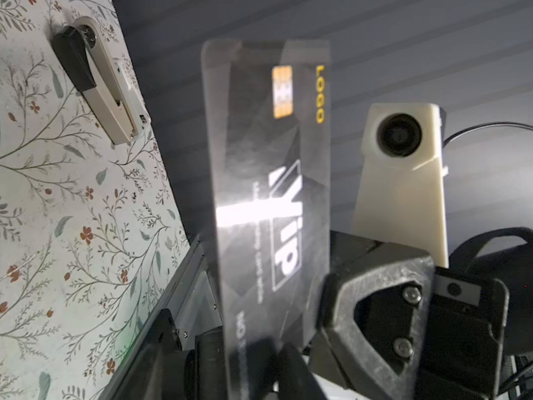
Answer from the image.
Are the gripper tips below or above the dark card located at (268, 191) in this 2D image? Below.
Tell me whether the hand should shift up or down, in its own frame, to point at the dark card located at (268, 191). up
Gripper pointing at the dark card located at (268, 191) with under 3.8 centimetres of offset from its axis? No.
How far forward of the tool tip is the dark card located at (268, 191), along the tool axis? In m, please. 0.006
